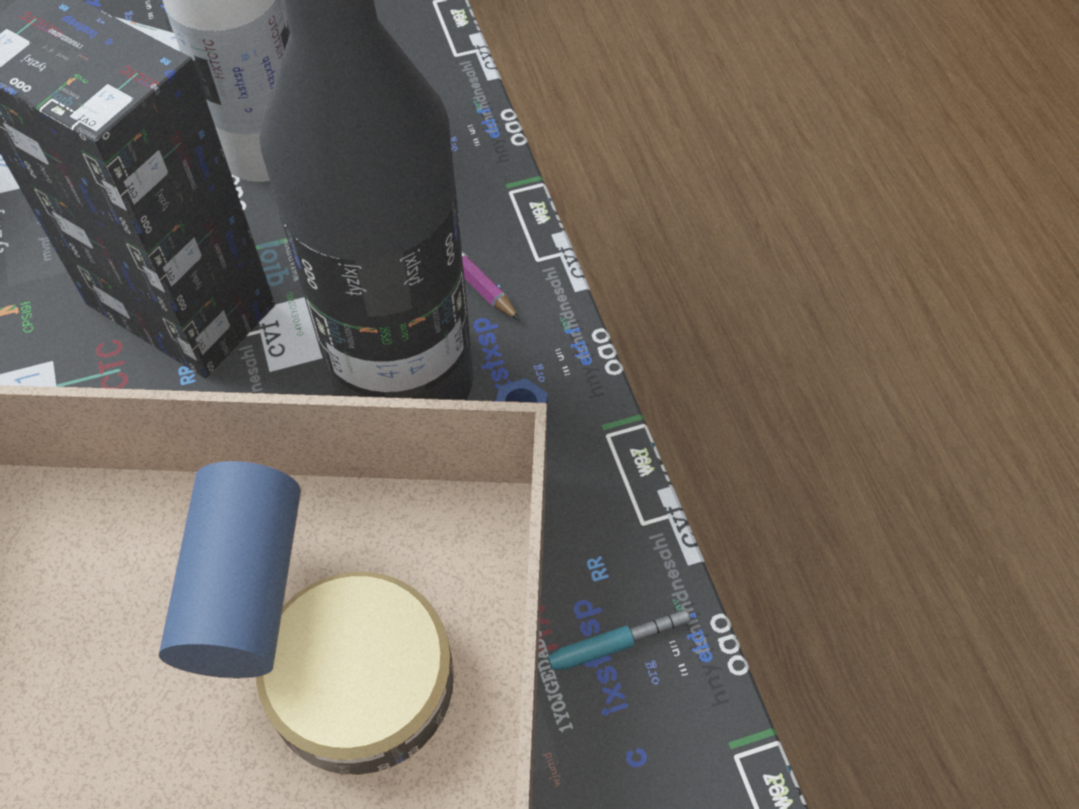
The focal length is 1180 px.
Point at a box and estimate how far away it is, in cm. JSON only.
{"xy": [129, 178], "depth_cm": 50.4}
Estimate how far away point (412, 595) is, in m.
0.529
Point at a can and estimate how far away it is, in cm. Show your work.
Pixel: (358, 673)
Edges: (323, 769), (395, 578)
Size in the image = sqrt((395 - 323)^2 + (769 - 578)^2) = 204 px
True size ≈ 8.7 cm
Depth = focal length * true size / size in the image = 1180 * 8.7 / 204 = 50.3 cm
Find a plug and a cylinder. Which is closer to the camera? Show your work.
Plug: at (612, 642), depth ≈ 54.7 cm
Cylinder: at (232, 572), depth ≈ 49.1 cm
Compare the depths: 49.1 < 54.7
Answer: cylinder
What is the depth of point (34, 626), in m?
0.559
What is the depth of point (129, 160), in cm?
49.9
